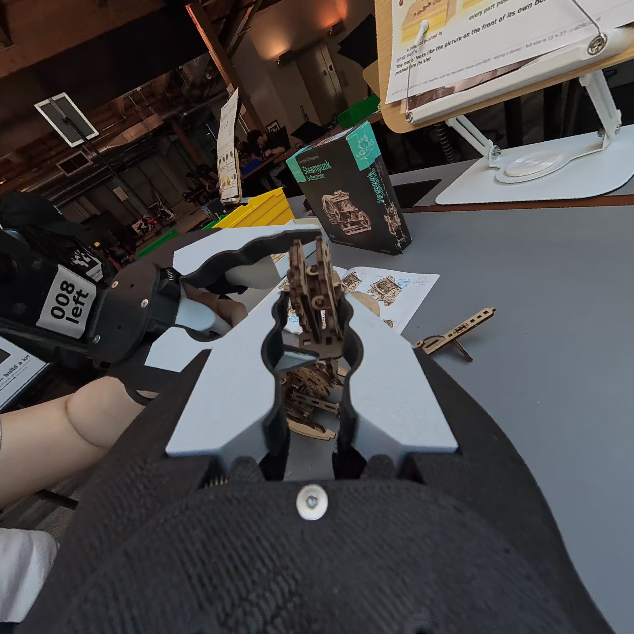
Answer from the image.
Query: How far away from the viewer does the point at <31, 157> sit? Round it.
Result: About 489 cm
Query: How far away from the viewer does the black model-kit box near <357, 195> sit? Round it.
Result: About 36 cm
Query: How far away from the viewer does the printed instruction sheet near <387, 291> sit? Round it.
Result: About 34 cm
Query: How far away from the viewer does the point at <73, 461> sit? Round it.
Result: About 32 cm
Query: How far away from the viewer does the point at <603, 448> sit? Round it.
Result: About 15 cm
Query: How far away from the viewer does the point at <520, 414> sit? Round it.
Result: About 18 cm
